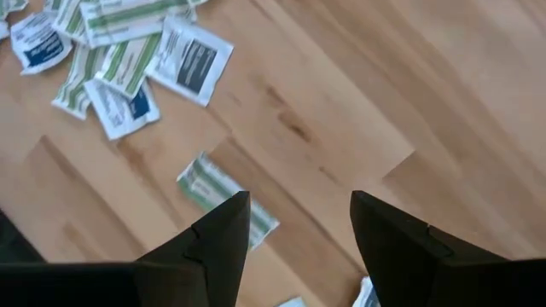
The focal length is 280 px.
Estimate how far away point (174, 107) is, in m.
0.221
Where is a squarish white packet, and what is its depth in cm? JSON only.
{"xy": [124, 113], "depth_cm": 22.7}
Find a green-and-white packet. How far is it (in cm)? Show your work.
Position in the image: (72, 101)
Edge pixels: (68, 111), (88, 48)
Apparent span = √((88 − 68)² + (111 − 48)²) = 66 px
Actual span ≈ 5.6 cm
Distance from the camera = focal length × actual span / apparent span = 280 × 5.6 / 66 = 23.8 cm
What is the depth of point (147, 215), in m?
0.238
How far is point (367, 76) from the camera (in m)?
0.194
